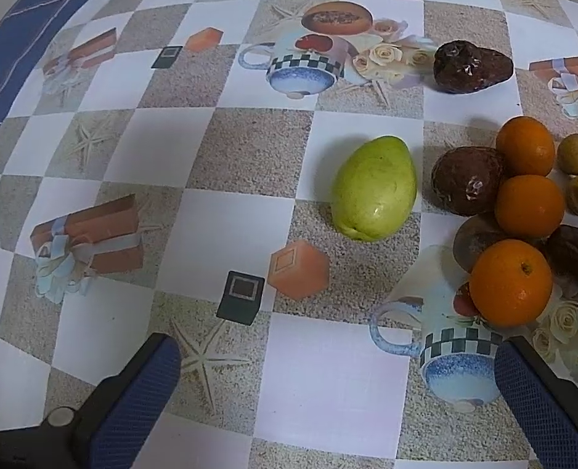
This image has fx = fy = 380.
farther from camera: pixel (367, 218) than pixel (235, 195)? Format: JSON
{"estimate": false}
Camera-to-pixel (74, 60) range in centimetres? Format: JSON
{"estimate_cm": 29.4}
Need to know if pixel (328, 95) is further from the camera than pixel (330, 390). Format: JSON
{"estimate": true}
